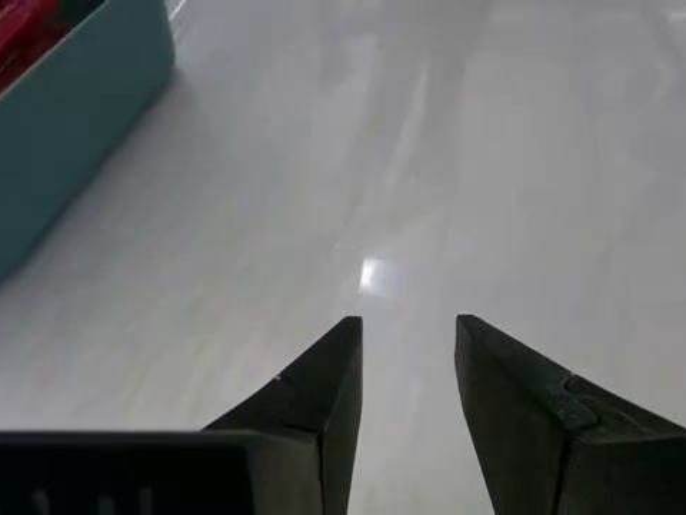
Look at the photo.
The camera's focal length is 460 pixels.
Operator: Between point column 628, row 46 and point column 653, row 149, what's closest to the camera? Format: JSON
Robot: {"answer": "point column 653, row 149"}
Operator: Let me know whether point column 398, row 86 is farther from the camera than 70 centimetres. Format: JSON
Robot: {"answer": false}
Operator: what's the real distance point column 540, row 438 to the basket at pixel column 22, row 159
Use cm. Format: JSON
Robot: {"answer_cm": 25.2}
